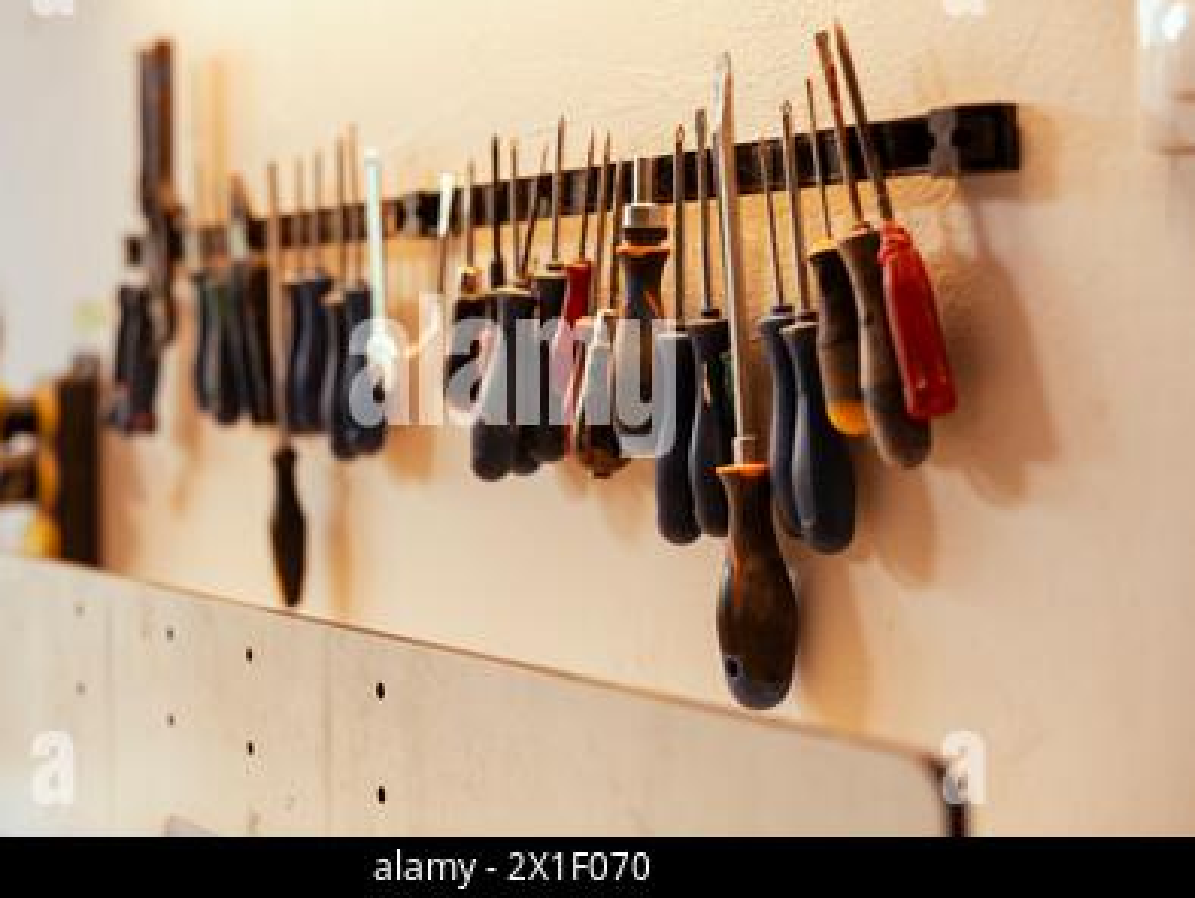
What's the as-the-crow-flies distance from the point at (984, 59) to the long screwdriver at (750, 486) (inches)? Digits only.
11
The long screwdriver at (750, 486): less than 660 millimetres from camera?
No.
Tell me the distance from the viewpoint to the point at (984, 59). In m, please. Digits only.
1.42
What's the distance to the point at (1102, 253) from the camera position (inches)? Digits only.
54
